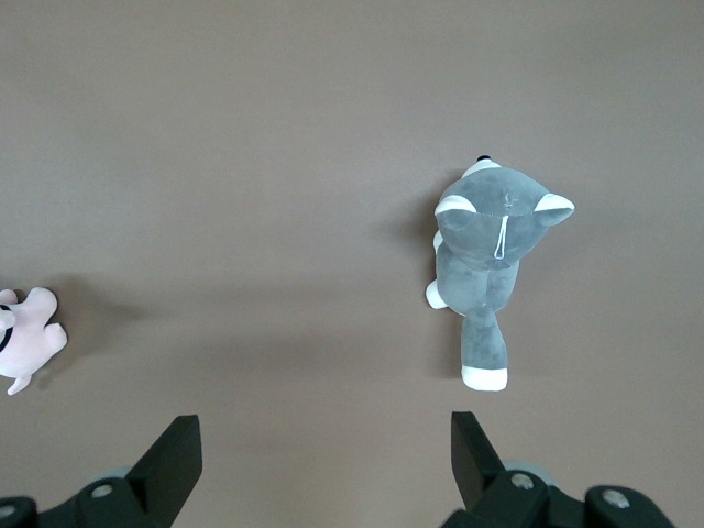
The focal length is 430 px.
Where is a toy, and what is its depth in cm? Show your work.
Location: (30, 341)
Endpoints: (33, 288), (33, 373)
Span in pixels = 373 - 288 = 85 px
Physical span ≈ 11.6 cm
Distance = focal length × physical span / span in pixels = 430 × 11.6 / 85 = 58.7 cm
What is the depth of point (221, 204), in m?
0.593
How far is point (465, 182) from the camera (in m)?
0.452
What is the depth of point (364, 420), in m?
0.614
